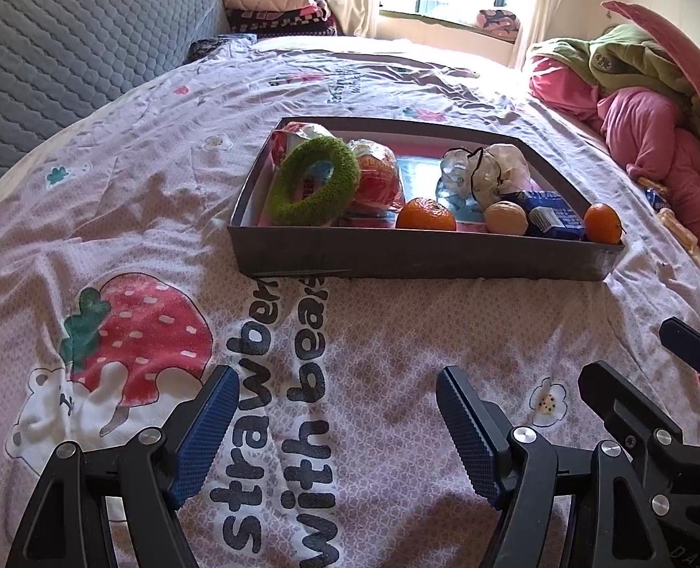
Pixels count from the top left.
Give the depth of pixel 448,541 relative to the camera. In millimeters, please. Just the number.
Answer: 97
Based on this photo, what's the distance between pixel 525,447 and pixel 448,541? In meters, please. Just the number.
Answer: 0.072
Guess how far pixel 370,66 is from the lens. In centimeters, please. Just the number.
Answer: 64.4
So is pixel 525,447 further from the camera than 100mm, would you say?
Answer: no
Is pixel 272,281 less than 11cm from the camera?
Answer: no
